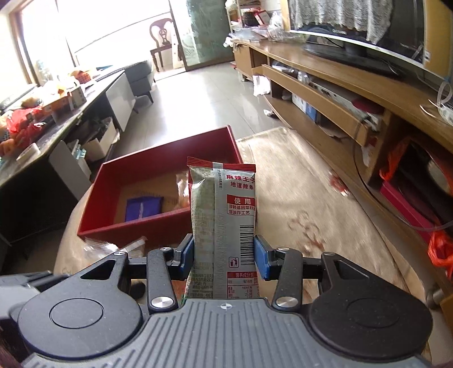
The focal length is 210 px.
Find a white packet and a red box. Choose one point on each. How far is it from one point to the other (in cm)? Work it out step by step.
White packet: at (222, 189), depth ≈ 14.0 cm
Red box: at (167, 228), depth ≈ 27.7 cm
Offset in the image plane ≈ 9.3 cm
Depth offset = 27.7 − 14.0 = 13.7 cm
Distance = √(offset in the image plane² + depth offset²) = √(9.3² + 13.7²) = 16.6 cm
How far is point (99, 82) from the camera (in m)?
1.20
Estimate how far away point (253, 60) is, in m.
1.17
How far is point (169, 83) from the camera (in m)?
2.04
